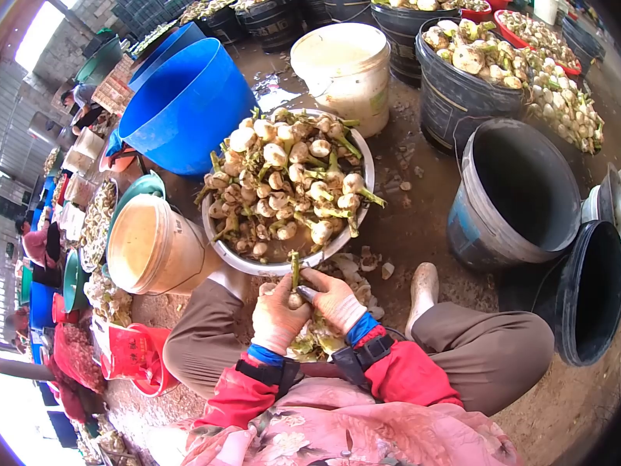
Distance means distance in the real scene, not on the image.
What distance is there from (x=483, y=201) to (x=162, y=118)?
0.91 metres

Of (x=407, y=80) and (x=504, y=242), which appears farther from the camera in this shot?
(x=407, y=80)

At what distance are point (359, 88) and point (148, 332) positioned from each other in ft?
3.29

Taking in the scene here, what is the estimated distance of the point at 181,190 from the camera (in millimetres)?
1105

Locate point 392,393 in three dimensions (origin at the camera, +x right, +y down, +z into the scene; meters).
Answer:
(0.128, 0.246, 0.290)

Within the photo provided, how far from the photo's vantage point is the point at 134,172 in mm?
1391

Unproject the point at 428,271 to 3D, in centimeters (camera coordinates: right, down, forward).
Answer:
(33.0, 10.8, 59.9)

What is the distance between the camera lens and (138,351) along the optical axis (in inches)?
21.16

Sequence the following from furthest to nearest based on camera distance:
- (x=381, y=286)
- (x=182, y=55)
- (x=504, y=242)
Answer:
(x=182, y=55)
(x=381, y=286)
(x=504, y=242)

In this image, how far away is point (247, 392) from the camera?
0.30m

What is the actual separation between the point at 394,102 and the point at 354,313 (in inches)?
35.67

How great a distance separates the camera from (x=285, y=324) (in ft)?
1.20

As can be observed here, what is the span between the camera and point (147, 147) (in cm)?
71.6

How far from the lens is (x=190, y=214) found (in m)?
1.13

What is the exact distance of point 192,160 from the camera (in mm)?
821

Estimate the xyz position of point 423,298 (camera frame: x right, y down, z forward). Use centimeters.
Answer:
(30.1, 17.5, 56.7)

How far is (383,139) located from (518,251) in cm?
66.0

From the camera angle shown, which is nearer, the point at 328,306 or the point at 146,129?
the point at 328,306

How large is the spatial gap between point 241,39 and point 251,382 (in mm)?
2014

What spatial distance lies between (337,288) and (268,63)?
5.709 ft

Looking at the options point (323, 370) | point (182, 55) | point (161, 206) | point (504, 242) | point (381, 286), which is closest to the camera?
point (504, 242)

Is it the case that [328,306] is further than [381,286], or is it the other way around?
[381,286]

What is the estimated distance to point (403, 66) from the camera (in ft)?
2.50
